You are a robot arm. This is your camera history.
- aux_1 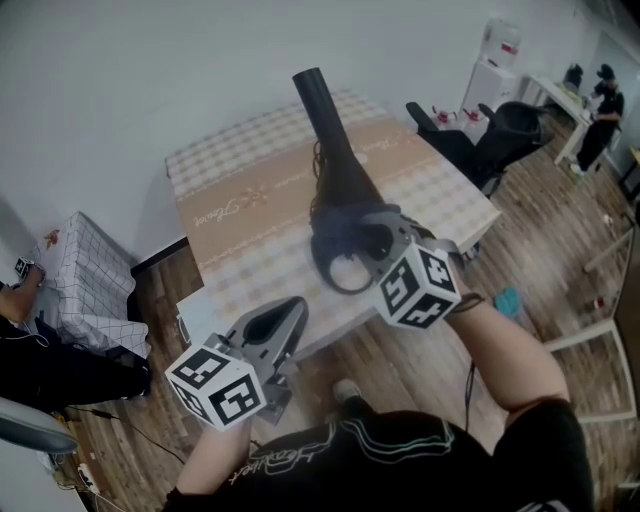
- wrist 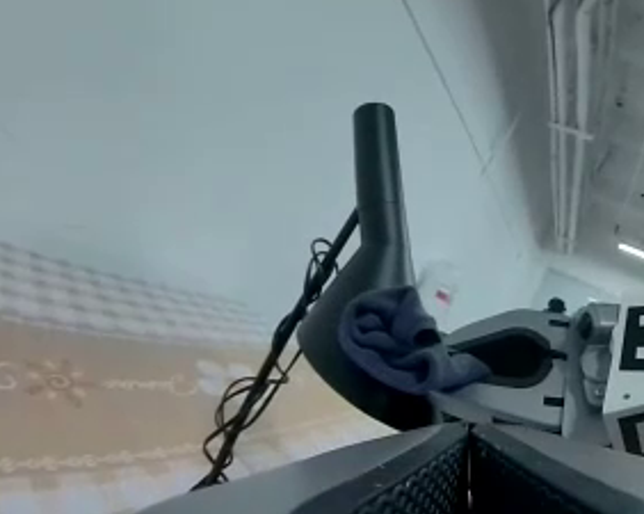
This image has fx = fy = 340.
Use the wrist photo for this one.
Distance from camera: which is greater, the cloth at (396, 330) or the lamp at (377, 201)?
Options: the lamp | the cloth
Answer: the lamp
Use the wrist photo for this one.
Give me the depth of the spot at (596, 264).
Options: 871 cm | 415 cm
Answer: 415 cm
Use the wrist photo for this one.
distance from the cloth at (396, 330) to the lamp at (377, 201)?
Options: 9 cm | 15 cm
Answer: 15 cm
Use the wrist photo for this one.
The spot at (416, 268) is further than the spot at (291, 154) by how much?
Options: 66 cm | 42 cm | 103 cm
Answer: 103 cm
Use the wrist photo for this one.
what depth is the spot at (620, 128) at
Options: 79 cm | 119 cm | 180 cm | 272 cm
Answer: 272 cm
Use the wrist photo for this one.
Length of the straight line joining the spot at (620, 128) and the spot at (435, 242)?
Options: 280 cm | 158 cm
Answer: 280 cm
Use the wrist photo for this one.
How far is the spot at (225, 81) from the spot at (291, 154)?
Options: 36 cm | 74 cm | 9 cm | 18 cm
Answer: 36 cm
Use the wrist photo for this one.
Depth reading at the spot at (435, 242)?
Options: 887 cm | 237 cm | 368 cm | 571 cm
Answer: 237 cm
